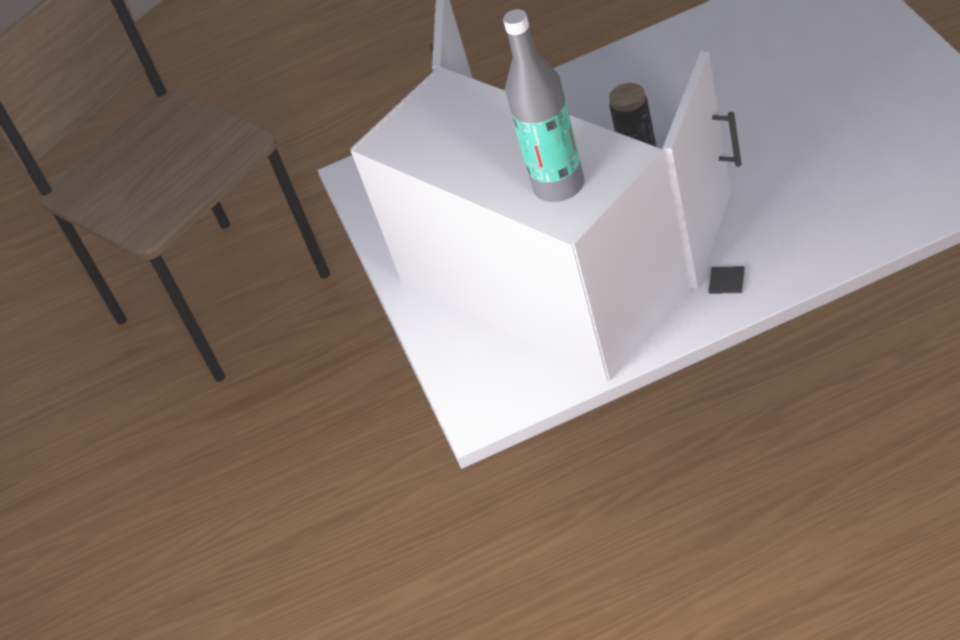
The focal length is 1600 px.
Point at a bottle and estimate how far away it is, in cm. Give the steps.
Position in the image: (541, 117)
Endpoints: (511, 112), (564, 99)
Apparent size = sqrt((564 - 511)**2 + (112 - 99)**2) = 55 px
Real size ~ 7.3 cm
Depth = focal length * real size / apparent size = 1600 * 7.3 / 55 = 212.4 cm
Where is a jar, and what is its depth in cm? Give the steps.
Position in the image: (631, 113)
Endpoints: (612, 120), (649, 113)
Apparent size = sqrt((649 - 612)**2 + (120 - 113)**2) = 38 px
Real size ~ 6.3 cm
Depth = focal length * real size / apparent size = 1600 * 6.3 / 38 = 265.3 cm
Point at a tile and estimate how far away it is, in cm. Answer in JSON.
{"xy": [726, 280], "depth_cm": 249.4}
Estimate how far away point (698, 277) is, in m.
2.498
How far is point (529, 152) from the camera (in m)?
2.210
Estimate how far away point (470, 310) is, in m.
2.563
